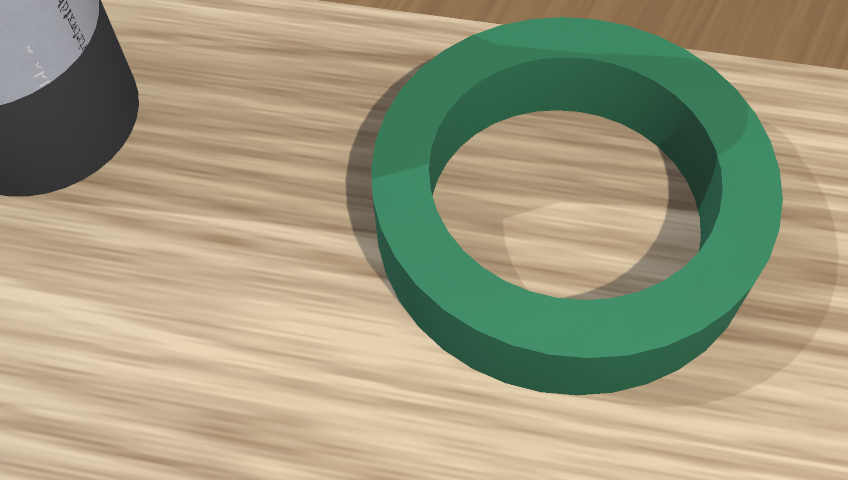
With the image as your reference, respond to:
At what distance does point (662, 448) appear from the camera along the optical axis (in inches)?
9.32

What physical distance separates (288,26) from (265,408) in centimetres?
12.9

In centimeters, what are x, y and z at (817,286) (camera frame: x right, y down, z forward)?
(10.6, 1.3, 25.8)

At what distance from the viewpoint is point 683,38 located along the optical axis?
638 mm

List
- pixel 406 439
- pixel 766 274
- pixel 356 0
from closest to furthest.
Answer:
pixel 406 439 < pixel 766 274 < pixel 356 0

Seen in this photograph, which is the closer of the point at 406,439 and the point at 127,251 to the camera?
the point at 406,439

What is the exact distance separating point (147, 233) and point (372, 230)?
0.063 meters

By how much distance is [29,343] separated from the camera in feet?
0.832

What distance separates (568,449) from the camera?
0.237 meters

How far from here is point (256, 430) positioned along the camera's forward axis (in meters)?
0.241

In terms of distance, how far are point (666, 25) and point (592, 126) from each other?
391 millimetres

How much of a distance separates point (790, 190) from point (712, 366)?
2.43 inches

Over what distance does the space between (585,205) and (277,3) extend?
4.83 inches

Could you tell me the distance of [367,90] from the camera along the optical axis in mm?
295

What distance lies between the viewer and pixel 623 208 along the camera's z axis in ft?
0.892

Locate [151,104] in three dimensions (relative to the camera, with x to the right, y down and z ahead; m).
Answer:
(-0.083, -0.041, 0.293)

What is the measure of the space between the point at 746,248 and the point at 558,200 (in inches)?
2.23

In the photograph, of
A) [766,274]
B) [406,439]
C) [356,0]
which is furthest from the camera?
[356,0]

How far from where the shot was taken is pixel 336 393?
24.5cm

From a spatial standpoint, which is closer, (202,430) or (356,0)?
(202,430)

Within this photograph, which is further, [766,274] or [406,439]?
[766,274]

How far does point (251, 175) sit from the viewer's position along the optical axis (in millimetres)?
279

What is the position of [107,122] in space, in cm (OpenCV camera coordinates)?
(-9.0, -3.4, 27.4)
